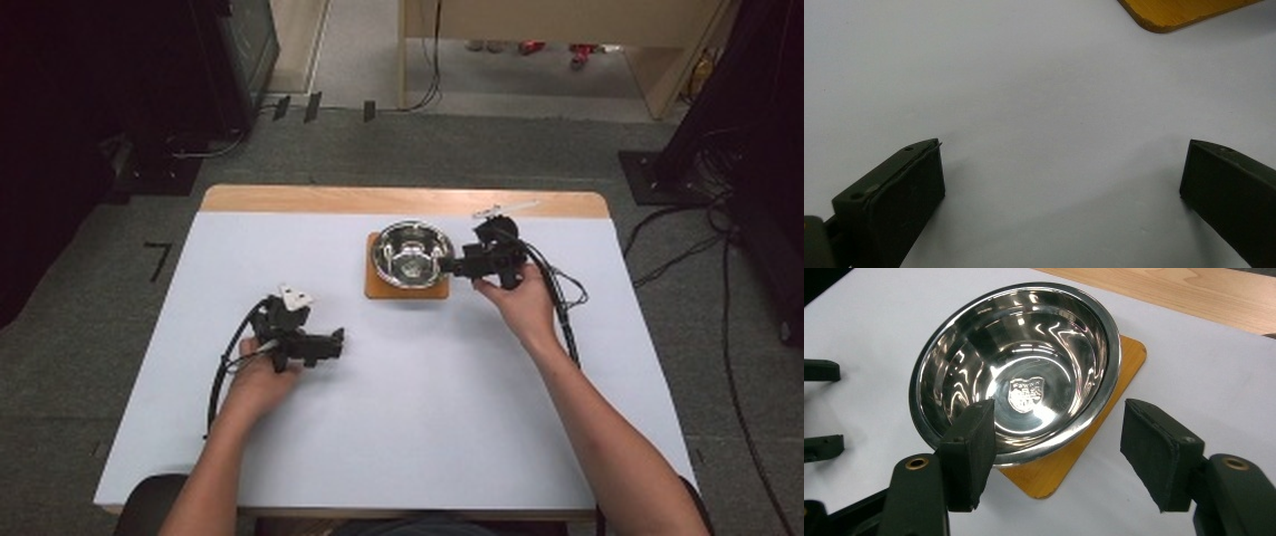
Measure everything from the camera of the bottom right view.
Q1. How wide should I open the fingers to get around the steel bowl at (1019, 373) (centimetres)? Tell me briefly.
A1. Width-wise, the steel bowl at (1019, 373) comes in at 13.2 centimetres.

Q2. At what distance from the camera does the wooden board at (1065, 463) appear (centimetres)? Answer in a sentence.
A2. From the viewpoint of this photo, the wooden board at (1065, 463) is 15.9 centimetres away.

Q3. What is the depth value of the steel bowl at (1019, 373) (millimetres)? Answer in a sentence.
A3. Relative to the camera, the steel bowl at (1019, 373) sits at a depth of 199 millimetres.

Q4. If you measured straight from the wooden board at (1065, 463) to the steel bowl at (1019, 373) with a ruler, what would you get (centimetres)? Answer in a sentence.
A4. The steel bowl at (1019, 373) lies at a distance from the wooden board at (1065, 463) of about 8.2 centimetres.

